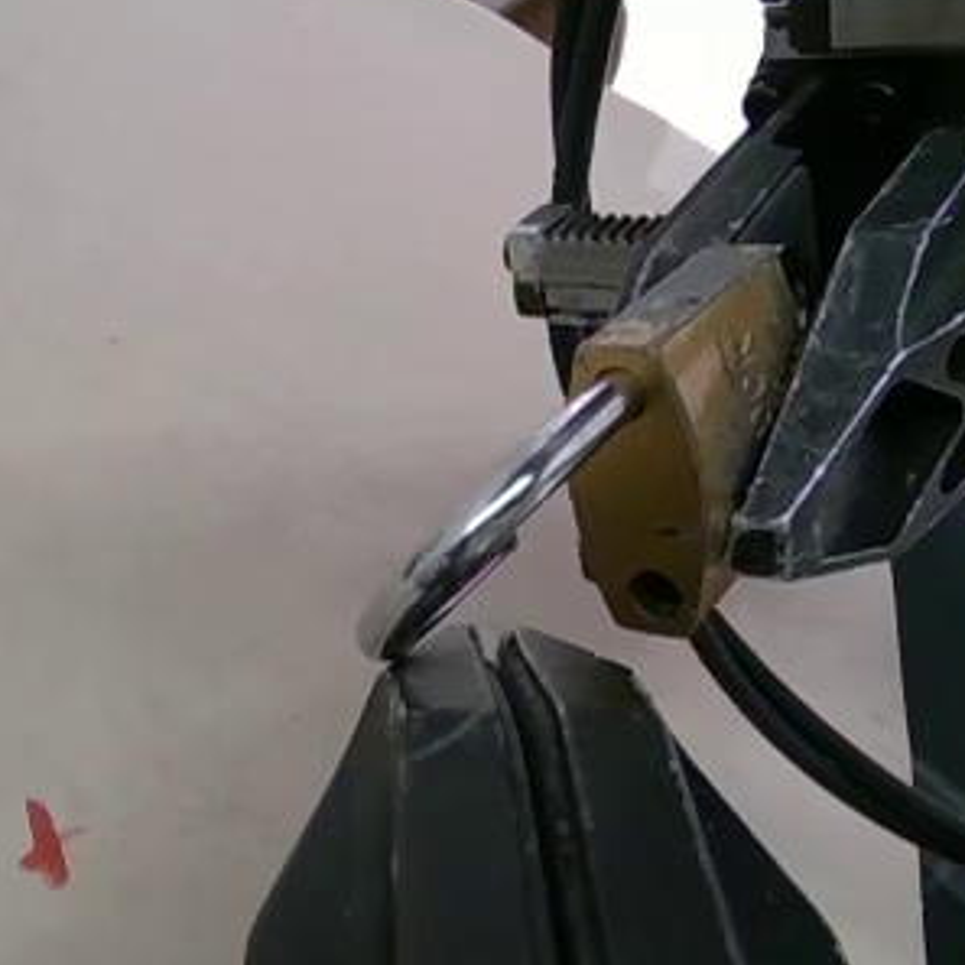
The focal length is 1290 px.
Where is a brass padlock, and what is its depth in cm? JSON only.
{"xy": [674, 466], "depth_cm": 9.1}
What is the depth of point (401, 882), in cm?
6.6
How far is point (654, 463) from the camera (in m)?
0.092
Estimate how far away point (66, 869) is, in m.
0.202
